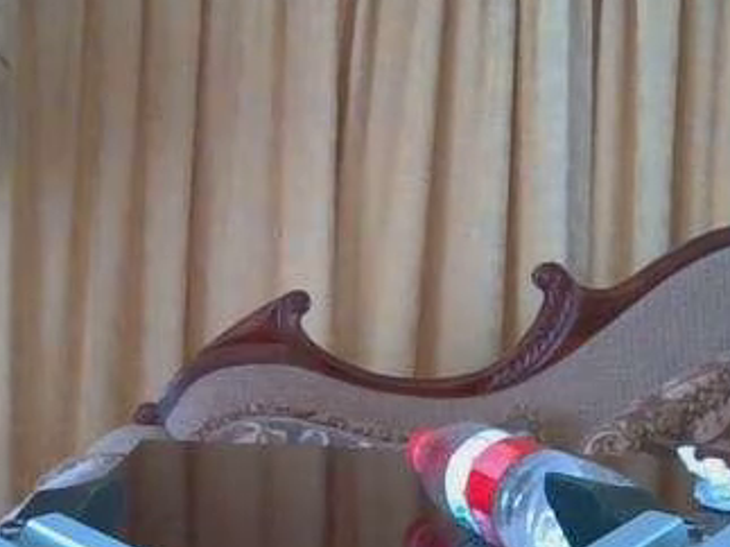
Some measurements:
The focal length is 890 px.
1. camera to point (471, 154) distance pls
(in cm) Answer in JSON.
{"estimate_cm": 245}
2. Is it more than 550 centimeters from the camera to point (55, 190)? Answer in JSON.
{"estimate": false}
3. Estimate the distance from the camera to point (184, 132). (in cm) Answer in JSON.
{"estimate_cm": 240}
4. Looking at this photo, what's the depth of point (172, 231), in cm? Answer in JSON.
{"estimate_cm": 239}
5. Tell me if point (455, 107) is beyond 100 centimeters from the camera. Answer in JSON.
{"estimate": true}
6. Please compute the straight-line distance between point (471, 154) and point (172, 231). (in cm) Answer in JSON.
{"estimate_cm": 84}
